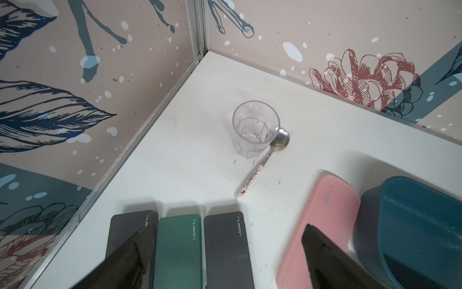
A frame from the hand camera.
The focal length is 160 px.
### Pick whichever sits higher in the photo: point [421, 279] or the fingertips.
the fingertips

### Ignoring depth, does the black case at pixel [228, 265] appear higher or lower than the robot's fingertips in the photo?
lower

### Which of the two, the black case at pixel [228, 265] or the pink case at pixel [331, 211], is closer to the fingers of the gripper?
black case

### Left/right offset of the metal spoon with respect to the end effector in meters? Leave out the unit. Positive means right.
0.110

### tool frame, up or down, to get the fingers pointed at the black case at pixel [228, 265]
down

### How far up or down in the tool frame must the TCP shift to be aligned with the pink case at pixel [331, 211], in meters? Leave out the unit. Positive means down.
0.149

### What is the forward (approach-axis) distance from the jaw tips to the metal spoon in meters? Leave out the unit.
0.243

